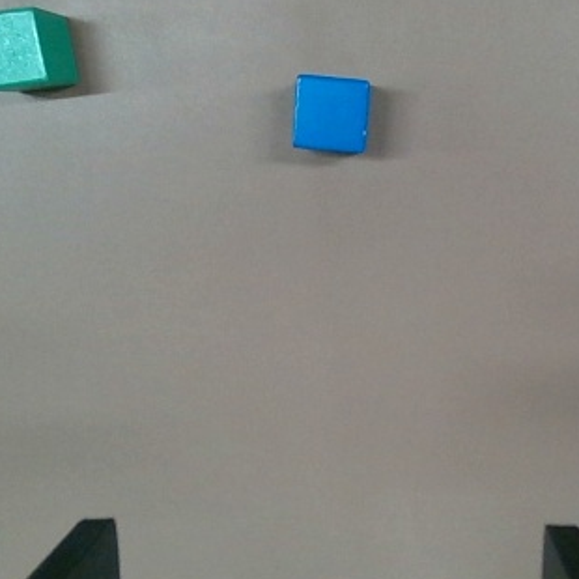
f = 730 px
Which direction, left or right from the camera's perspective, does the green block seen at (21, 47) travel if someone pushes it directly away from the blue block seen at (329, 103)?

left

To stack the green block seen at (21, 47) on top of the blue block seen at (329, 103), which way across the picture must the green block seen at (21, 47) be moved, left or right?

right

